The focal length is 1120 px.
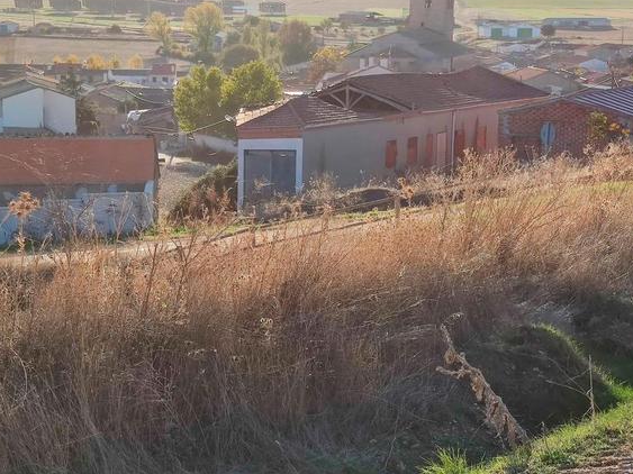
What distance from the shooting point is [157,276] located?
6.47 metres

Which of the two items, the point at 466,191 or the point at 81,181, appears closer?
the point at 466,191

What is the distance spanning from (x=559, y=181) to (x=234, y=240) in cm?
362

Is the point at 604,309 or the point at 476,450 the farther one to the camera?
the point at 604,309

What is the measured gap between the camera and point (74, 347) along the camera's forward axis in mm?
5809

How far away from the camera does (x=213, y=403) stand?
6.06 meters

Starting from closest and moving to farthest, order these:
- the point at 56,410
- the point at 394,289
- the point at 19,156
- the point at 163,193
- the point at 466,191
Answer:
1. the point at 56,410
2. the point at 394,289
3. the point at 466,191
4. the point at 19,156
5. the point at 163,193

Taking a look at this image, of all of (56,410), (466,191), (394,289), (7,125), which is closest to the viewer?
(56,410)

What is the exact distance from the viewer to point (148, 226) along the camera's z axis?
1125 cm

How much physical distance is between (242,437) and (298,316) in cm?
101

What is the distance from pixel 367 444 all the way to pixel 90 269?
1845 millimetres

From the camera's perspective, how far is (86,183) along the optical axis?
101 ft

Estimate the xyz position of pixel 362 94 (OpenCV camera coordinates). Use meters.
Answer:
(1.39, -4.29, 33.94)

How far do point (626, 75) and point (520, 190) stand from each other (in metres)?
51.4

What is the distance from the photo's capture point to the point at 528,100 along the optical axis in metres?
38.6

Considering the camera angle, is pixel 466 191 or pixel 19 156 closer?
pixel 466 191

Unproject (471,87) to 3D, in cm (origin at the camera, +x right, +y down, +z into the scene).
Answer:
(531, -514, 3850)

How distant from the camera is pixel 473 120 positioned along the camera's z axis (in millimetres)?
36499

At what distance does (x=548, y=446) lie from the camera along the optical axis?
603 centimetres

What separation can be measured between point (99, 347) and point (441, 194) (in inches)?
150

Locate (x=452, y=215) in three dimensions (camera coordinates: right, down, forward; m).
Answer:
(1.04, -0.17, 8.62)

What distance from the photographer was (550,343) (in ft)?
24.3

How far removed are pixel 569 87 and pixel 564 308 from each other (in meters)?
52.6
